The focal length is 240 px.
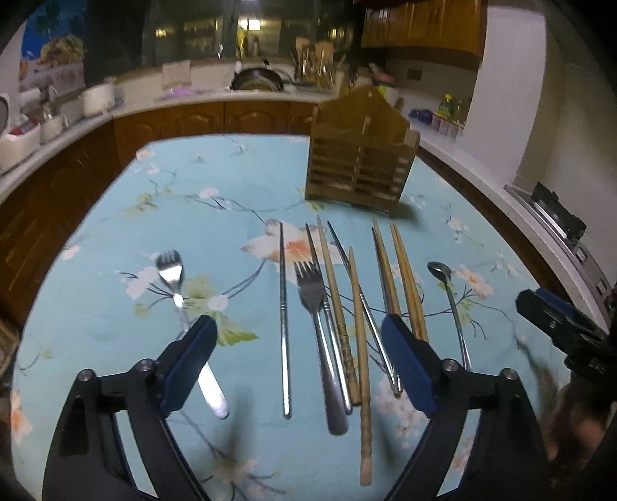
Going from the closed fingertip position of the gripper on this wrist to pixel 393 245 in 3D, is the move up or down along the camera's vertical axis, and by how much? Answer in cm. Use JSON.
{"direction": "up", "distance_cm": 4.4}

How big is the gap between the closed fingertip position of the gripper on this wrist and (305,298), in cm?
8.9

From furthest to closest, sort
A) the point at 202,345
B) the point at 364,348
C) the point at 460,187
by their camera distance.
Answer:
the point at 460,187 > the point at 364,348 > the point at 202,345

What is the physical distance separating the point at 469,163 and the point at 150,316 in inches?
32.81

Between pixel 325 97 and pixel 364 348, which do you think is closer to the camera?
pixel 364 348

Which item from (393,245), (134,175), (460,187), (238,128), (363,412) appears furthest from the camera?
(238,128)

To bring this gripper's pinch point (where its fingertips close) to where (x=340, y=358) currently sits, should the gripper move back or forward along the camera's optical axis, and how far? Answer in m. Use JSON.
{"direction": "forward", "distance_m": 0.047}

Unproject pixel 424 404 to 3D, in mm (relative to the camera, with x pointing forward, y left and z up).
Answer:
(60, -44, -52)

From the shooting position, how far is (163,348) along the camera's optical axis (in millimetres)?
162

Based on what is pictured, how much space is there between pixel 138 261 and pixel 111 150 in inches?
52.71

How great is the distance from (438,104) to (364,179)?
1381 millimetres

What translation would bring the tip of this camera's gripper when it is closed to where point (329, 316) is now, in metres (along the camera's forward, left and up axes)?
(0.076, -0.029, -0.022)

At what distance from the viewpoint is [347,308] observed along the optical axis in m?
0.216

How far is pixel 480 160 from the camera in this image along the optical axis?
67.7 cm

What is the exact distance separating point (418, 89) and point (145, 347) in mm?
1894

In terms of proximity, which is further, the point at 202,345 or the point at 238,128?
the point at 238,128

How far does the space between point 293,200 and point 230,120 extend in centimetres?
108.6

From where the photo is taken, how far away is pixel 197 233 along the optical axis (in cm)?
26.9

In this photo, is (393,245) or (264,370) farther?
(393,245)

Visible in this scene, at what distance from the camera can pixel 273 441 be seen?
0.409ft

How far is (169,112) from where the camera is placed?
3.305 feet

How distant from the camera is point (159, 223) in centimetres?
27.6

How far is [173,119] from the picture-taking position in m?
1.041

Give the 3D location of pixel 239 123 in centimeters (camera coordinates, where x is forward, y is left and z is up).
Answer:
(115.5, 31.8, 71.6)

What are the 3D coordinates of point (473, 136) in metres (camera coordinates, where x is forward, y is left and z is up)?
(0.709, -0.751, 0.494)

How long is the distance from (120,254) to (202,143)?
39.6 centimetres

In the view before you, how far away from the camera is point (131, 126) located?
98.3 centimetres
